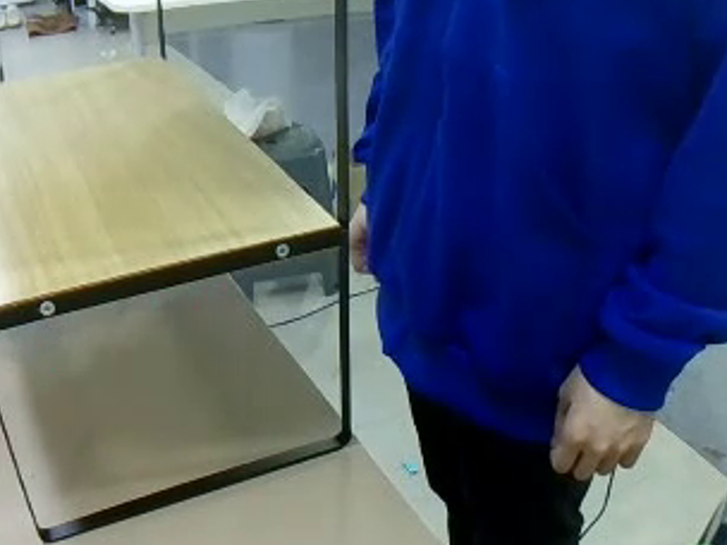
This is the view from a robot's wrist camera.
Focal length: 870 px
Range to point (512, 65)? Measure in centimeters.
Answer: About 59.2 cm.
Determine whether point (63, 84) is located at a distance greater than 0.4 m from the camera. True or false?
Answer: True.
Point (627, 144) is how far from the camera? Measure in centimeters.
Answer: About 57.9 cm.
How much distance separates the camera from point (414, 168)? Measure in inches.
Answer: About 30.5 in.
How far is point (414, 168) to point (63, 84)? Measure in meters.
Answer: About 0.321 m.
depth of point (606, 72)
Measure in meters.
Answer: About 0.562 m.
